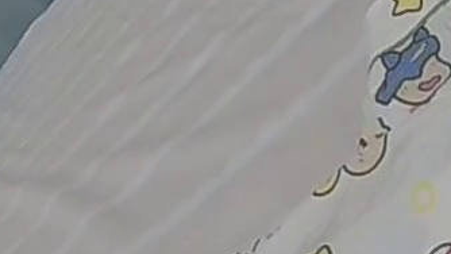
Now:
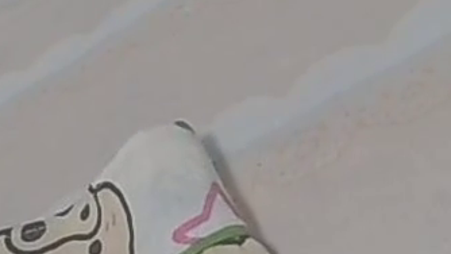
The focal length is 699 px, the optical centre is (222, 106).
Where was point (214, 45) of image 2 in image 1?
out of view
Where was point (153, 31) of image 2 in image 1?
out of view
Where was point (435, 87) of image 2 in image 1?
out of view
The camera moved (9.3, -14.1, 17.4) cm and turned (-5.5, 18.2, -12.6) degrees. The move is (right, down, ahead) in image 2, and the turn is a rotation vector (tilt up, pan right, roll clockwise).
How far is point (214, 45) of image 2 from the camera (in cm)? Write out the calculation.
Match in image 1: out of view, so can't triangulate
Estimated depth ≈ 21.0 cm
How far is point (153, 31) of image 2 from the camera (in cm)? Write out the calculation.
Match in image 1: out of view, so can't triangulate
Estimated depth ≈ 23.0 cm
